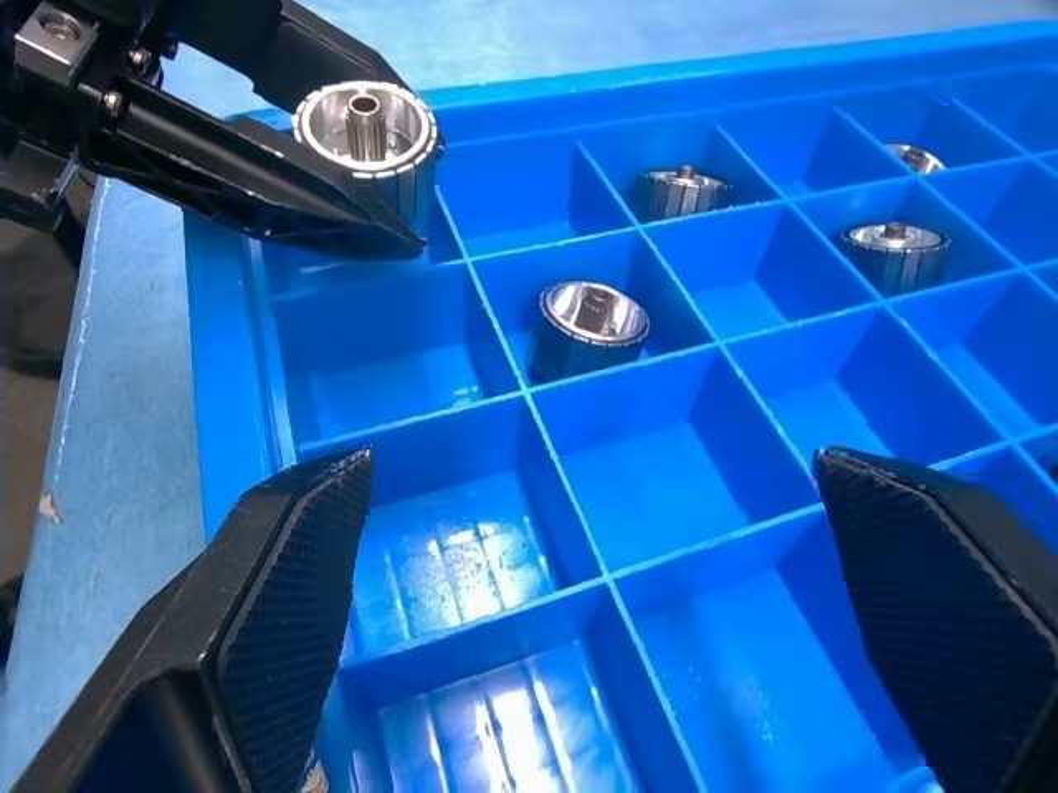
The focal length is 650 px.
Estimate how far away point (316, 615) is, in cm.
7.7
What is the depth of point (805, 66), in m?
0.223
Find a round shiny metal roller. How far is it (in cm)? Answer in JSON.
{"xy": [592, 329], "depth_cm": 20.0}
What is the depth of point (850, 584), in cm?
9.3
